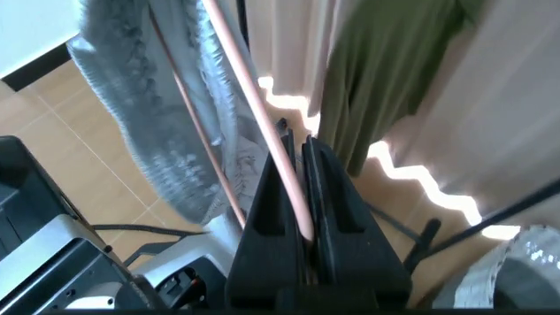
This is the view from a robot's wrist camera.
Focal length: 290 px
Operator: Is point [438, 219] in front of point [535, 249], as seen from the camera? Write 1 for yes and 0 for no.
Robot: 0
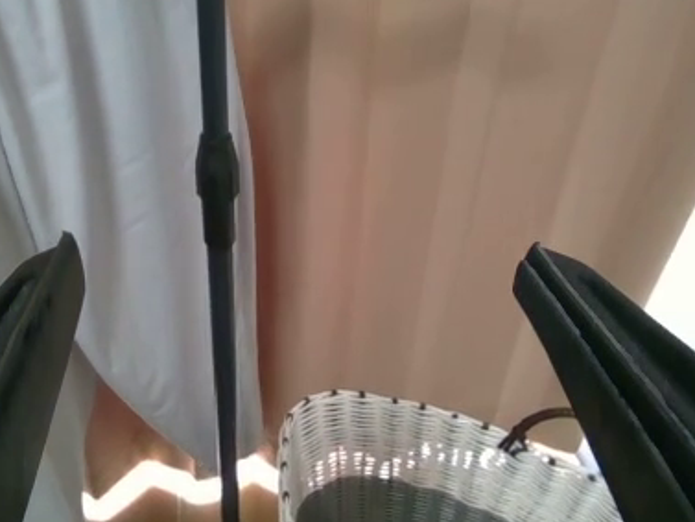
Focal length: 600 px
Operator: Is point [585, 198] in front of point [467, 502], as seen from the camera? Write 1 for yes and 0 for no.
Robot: 0
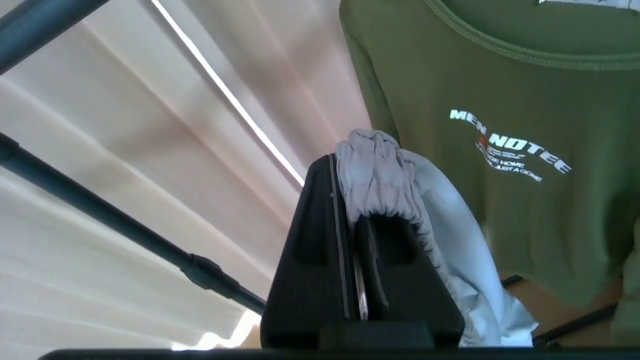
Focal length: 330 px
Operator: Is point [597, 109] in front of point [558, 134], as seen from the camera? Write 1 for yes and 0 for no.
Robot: 1
